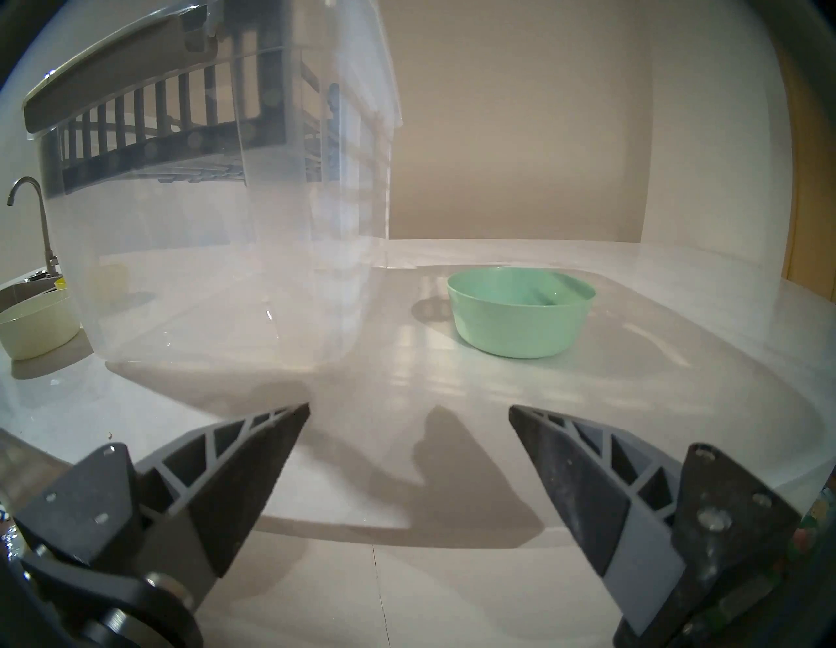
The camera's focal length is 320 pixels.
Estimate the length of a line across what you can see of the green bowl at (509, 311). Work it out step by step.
Physical size ≈ 9.7 cm
Edge pixels: (452, 309), (586, 316)
Size in pixels = √((586 - 452)² + (316 - 309)²) = 134 px
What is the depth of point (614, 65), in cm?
89.9
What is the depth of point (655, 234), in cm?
104.8
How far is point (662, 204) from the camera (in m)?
0.995
